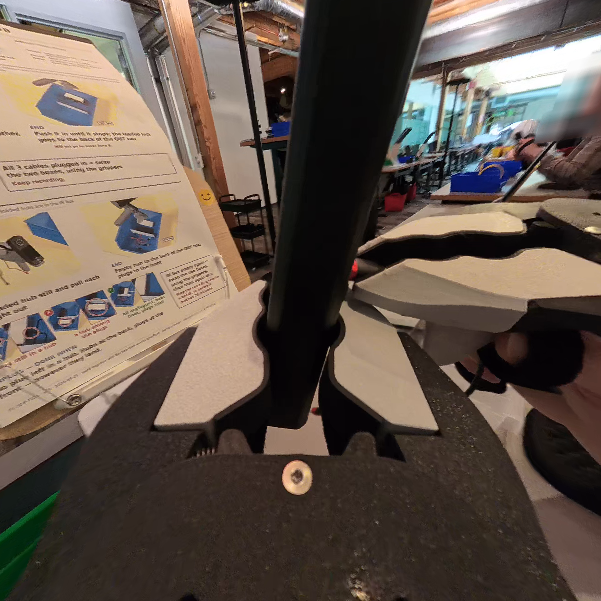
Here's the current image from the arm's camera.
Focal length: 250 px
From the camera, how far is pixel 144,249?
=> around 32.2 cm
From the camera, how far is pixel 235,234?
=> around 257.3 cm
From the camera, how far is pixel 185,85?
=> around 236.1 cm
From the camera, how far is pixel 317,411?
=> around 38.0 cm
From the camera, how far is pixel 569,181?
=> around 142.4 cm
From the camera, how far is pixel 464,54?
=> around 450.2 cm
